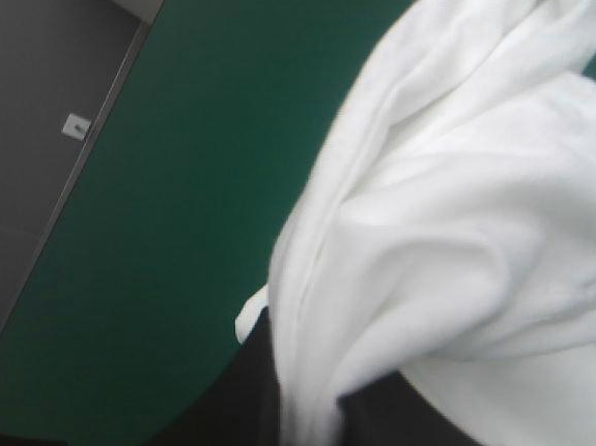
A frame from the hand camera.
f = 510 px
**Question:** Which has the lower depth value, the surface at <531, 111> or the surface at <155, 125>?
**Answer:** the surface at <531, 111>

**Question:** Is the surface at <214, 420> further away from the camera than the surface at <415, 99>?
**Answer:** no

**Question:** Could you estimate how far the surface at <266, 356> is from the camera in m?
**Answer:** 0.094 metres

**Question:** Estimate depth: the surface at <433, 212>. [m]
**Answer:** 0.099 metres

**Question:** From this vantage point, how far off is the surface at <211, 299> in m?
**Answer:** 0.424 metres

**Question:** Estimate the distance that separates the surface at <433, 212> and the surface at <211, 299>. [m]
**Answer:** 0.345 metres

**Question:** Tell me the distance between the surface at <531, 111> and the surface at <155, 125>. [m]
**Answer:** 0.501 metres

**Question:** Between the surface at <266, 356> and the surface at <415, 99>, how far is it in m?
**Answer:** 0.058 metres

